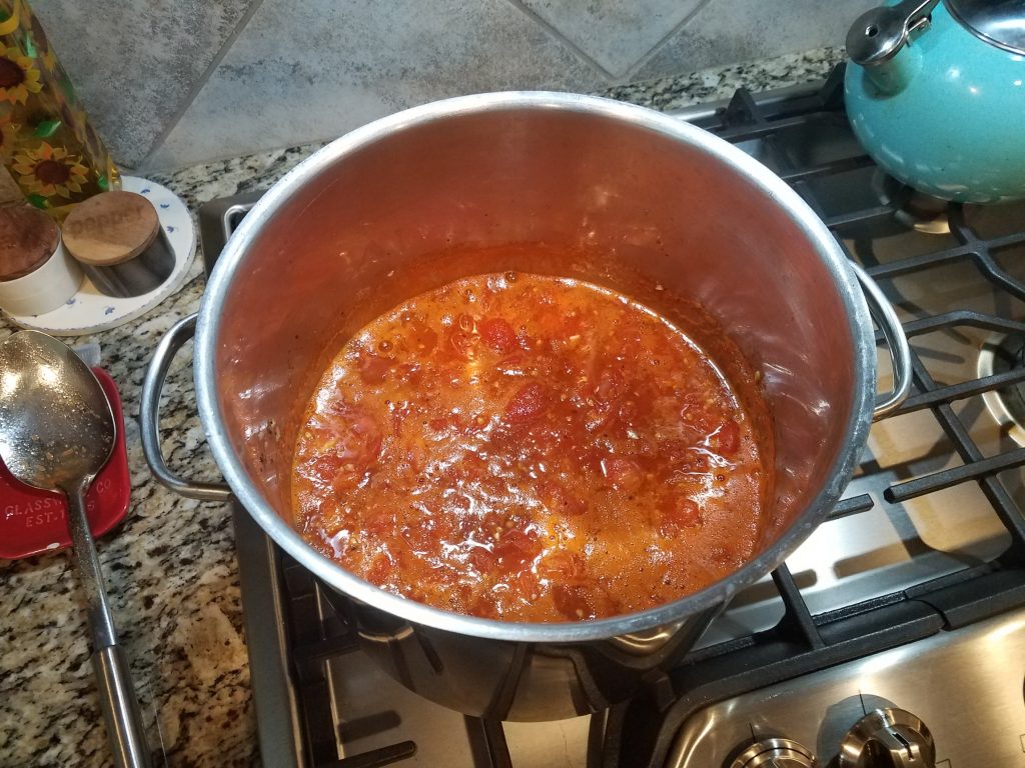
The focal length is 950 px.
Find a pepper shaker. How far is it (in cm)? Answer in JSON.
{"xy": [119, 243], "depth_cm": 52.3}
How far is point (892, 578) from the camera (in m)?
0.475
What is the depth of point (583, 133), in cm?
47.9
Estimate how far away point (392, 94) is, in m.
0.616
